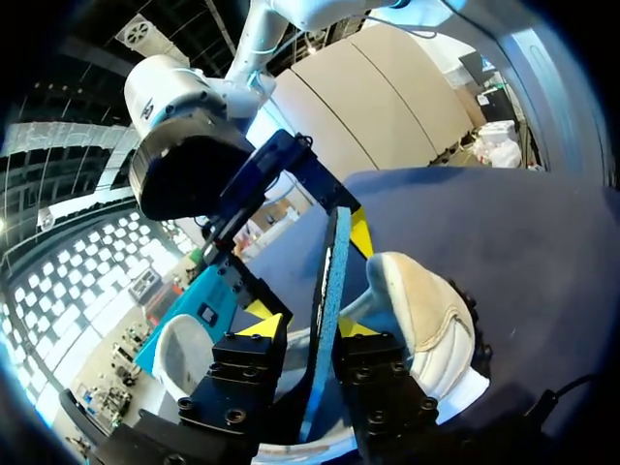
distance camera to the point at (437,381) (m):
0.05
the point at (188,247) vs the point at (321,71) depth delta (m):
3.73
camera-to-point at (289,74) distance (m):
1.64
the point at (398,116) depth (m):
1.84
